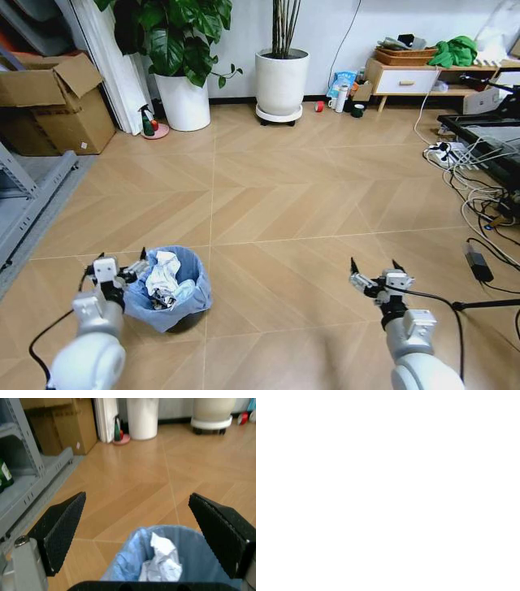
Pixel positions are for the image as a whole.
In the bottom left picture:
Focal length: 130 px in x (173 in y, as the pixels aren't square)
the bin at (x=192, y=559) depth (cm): 28.8
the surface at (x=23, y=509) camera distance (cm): 70.8
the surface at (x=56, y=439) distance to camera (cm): 128.9
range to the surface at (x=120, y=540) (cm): 58.4
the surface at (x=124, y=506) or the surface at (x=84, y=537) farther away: surface at (x=124, y=506)
